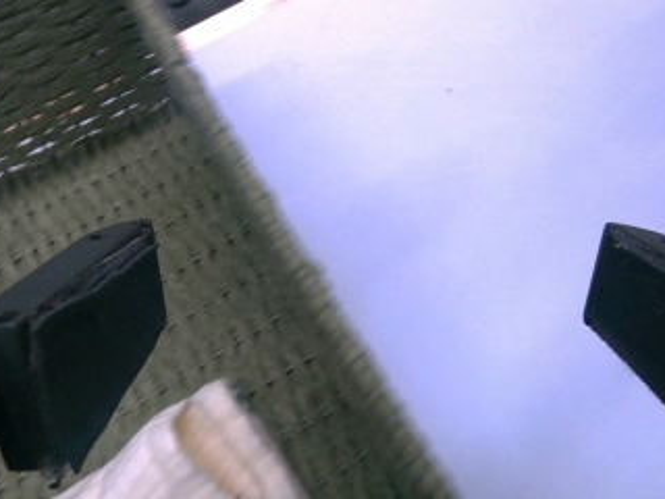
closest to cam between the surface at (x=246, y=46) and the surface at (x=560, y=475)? The nearer one is the surface at (x=560, y=475).
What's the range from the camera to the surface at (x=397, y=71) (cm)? 28.8 centimeters from the camera.
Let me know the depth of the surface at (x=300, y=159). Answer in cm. The camera is 26.9 centimeters from the surface at (x=300, y=159).
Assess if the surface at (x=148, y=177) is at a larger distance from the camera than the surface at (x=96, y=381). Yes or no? yes
